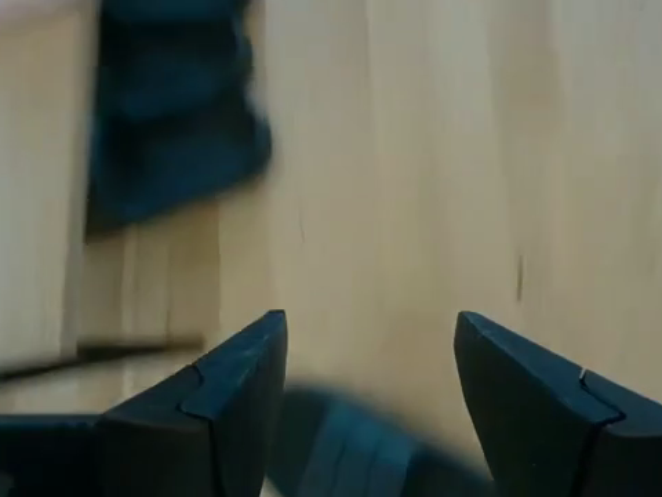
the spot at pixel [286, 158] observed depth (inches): 15
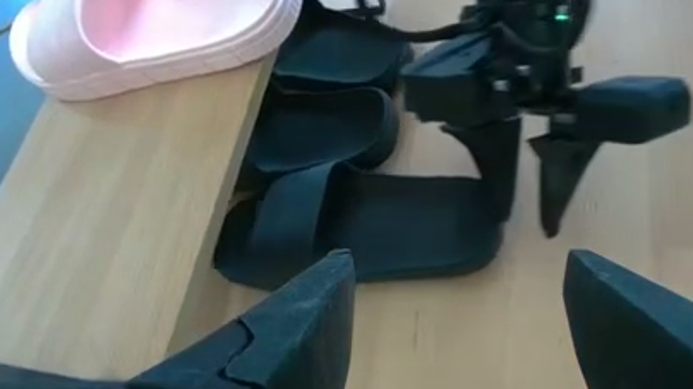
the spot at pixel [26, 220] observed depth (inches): 16
